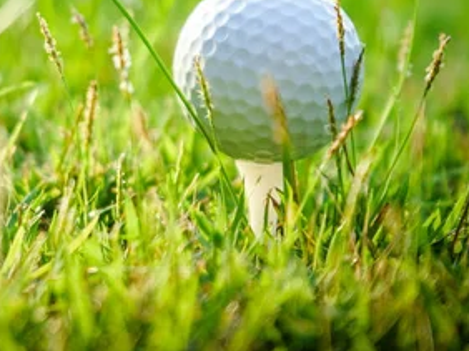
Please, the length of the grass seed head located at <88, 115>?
It's about 1.6 cm long.

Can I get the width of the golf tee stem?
roughly 0.9 cm

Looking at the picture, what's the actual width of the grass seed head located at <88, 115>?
Just about 0.3 cm.

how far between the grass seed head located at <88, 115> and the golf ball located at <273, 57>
Best guess: 4.4 cm.

